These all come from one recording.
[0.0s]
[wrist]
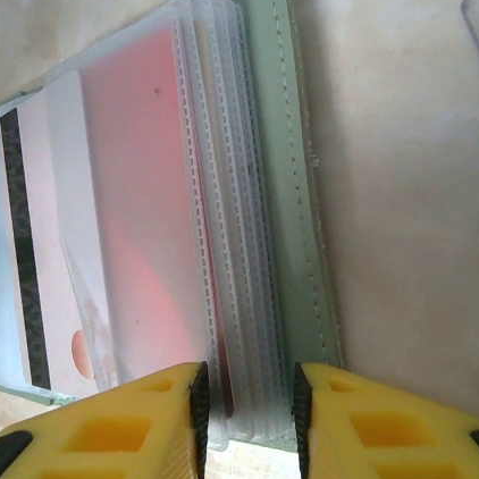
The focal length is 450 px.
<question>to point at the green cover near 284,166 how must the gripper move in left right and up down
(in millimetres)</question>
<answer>7 millimetres to the right, 41 millimetres up</answer>
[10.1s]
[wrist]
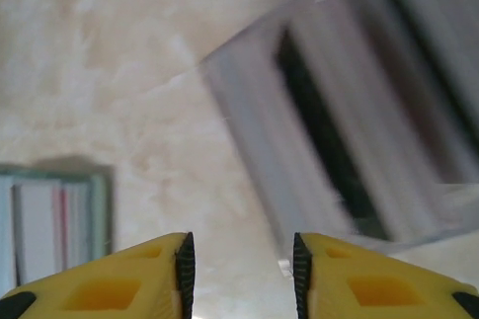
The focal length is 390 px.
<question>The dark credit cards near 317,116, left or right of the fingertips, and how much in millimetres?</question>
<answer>27 millimetres to the right</answer>
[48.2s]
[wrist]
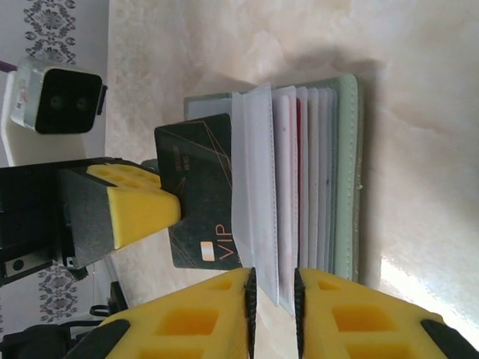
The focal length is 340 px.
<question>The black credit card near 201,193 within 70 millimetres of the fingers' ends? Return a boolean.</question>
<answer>False</answer>
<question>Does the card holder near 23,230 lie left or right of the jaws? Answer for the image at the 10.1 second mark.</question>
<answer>Left</answer>
